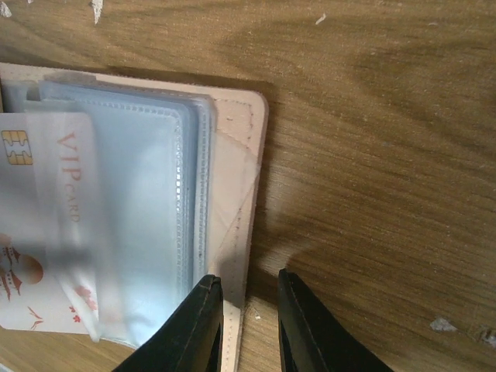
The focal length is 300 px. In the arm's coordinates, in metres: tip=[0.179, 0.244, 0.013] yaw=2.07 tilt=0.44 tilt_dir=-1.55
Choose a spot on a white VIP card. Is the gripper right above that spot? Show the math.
White VIP card: pixel (35, 304)
Going straight down, the gripper lands at: (256, 283)
Error right in the picture ≈ -0.089 m
Error up in the picture ≈ -0.020 m
Picture right, in the arm's axes = (cos(yaw), sin(yaw)) = (cos(2.07), sin(2.07)) = (-0.479, 0.878)
Picture up, in the arm's axes = (-sin(yaw), cos(yaw)) = (-0.878, -0.479)
Move = error right * picture right + error up * picture up = -0.089 * (-0.479, 0.878) + (-0.020) * (-0.878, -0.479) = (0.060, -0.069) m
Target = tip + move = (0.179, 0.244) + (0.060, -0.069) = (0.239, 0.175) m
Distance to move = sqrt(0.060^2 + (-0.069)^2) = 0.091 m
Lined up (within 0.02 m)? 0.091 >= 0.02, so no
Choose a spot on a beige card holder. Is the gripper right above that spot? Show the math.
Beige card holder: pixel (242, 108)
Going straight down, the gripper lands at: (256, 283)
Error right in the picture ≈ -0.002 m
Error up in the picture ≈ 0.056 m
Picture right, in the arm's axes = (cos(yaw), sin(yaw)) = (cos(2.07), sin(2.07)) = (-0.479, 0.878)
Picture up, in the arm's axes = (-sin(yaw), cos(yaw)) = (-0.878, -0.479)
Move = error right * picture right + error up * picture up = -0.002 * (-0.479, 0.878) + 0.056 * (-0.878, -0.479) = (-0.048, -0.029) m
Target = tip + move = (0.179, 0.244) + (-0.048, -0.029) = (0.131, 0.215) m
Distance to move = sqrt((-0.048)^2 + (-0.029)^2) = 0.056 m
Lined up (within 0.02 m)? 0.056 >= 0.02, so no
